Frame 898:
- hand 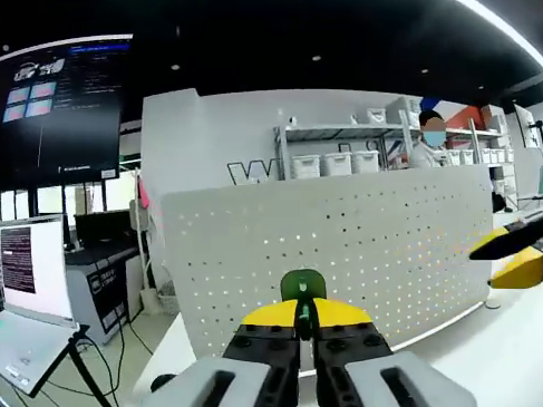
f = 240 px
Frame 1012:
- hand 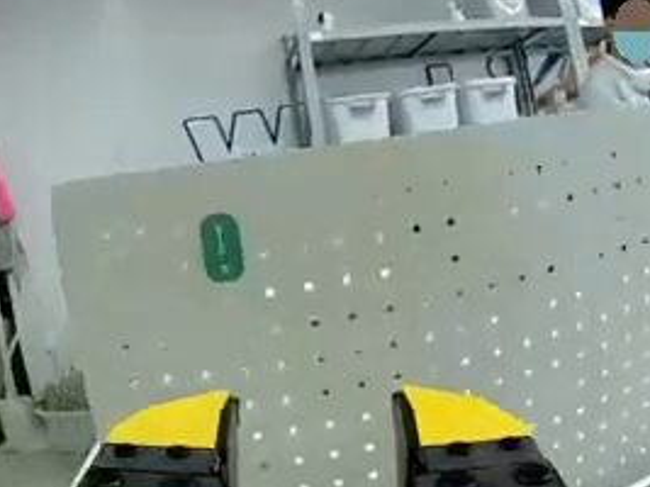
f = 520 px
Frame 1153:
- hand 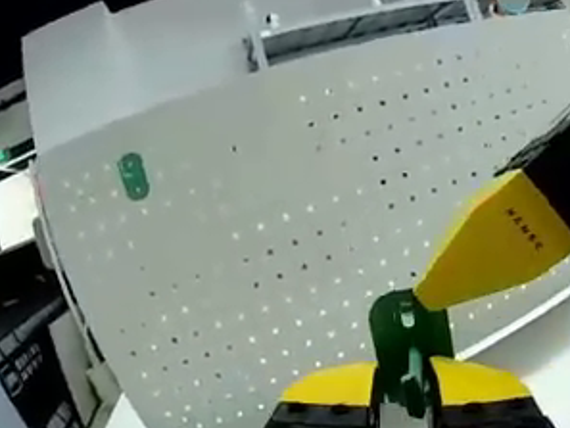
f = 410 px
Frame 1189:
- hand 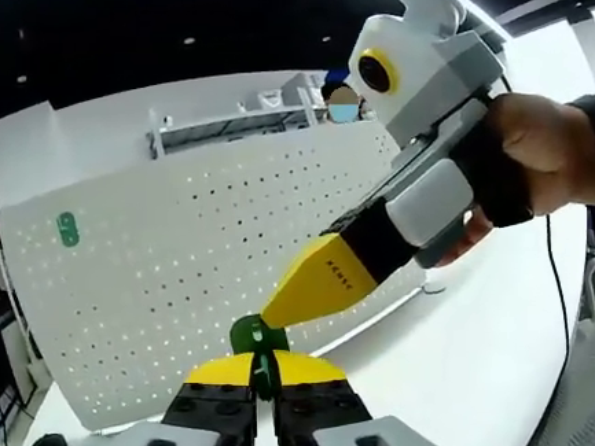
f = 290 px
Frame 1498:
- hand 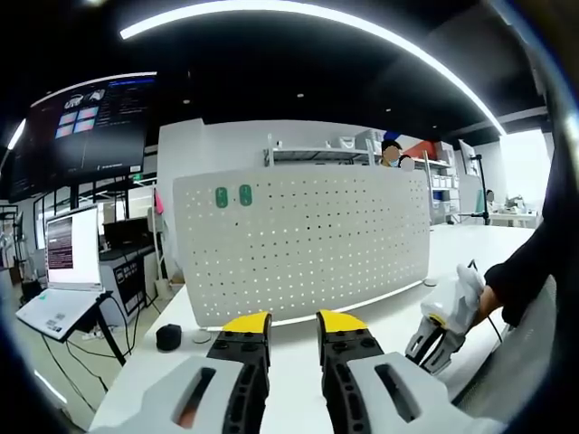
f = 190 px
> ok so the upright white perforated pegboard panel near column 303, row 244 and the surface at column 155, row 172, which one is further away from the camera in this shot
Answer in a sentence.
The more distant is the surface at column 155, row 172.
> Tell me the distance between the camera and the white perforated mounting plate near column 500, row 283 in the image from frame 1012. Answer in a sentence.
I'd say 360 millimeters.
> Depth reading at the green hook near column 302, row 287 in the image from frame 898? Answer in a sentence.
That's 119 millimeters.
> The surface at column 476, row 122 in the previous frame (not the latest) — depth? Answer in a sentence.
The camera is 94 millimeters from the surface at column 476, row 122 in the previous frame (not the latest).
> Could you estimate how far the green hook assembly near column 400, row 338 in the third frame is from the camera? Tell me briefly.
Roughly 114 millimeters from the viewpoint.
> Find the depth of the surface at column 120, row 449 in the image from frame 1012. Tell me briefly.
Roughly 82 millimeters from the viewpoint.
